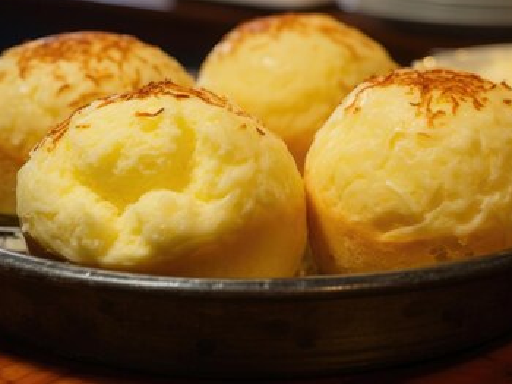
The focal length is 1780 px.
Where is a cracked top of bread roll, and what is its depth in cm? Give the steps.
Position in the image: (164, 188)
Endpoints: (21, 173), (302, 202)
Size in pixels = sqrt((302 - 21)^2 + (202 - 173)^2) = 282 px
Physical size ≈ 7.5 cm
Distance from the camera = focal length * physical size / size in pixels = 1780 * 7.5 / 282 = 47.3 cm
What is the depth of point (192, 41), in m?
1.11
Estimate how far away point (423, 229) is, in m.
0.48
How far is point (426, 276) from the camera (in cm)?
45.2
